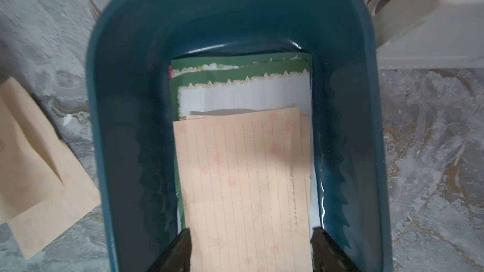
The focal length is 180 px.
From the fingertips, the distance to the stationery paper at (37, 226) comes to 0.249m.
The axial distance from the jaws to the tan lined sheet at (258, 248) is 0.042m.
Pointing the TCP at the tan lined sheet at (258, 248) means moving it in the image down.
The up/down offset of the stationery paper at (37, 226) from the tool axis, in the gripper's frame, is 0.079m down.
